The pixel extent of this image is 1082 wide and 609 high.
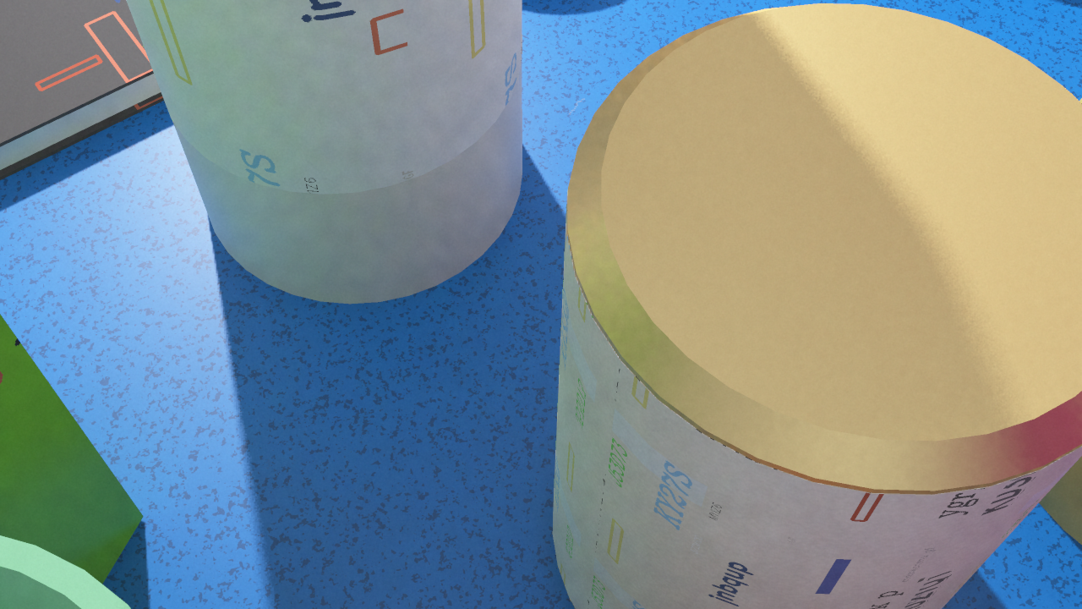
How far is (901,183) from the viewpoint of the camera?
146mm

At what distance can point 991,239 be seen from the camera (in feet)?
0.465

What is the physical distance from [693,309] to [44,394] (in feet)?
0.368

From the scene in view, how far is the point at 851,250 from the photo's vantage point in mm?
141

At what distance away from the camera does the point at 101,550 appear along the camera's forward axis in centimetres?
22.6

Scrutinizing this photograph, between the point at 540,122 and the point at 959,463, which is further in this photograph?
the point at 540,122

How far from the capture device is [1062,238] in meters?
0.142

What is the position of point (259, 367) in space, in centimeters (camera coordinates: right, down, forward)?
(-6.1, 1.4, 25.7)

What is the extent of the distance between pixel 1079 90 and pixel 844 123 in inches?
7.20

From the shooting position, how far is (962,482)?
129mm

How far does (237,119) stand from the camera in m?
0.218

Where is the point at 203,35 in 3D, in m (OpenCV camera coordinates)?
(-0.057, -0.045, 0.201)

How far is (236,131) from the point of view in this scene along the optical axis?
0.726ft

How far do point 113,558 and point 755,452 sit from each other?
0.150 metres

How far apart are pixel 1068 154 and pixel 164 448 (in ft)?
0.593

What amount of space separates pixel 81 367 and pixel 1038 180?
7.74 inches

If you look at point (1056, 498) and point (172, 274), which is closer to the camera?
point (1056, 498)

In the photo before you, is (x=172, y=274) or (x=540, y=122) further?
(x=540, y=122)

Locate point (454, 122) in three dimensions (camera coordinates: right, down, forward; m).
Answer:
(-0.017, -0.035, 0.229)

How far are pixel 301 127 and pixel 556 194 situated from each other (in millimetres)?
82

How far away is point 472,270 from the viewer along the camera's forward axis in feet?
0.890

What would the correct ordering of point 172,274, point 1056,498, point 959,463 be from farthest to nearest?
1. point 172,274
2. point 1056,498
3. point 959,463

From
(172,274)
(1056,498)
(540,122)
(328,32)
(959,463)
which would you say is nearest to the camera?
(959,463)
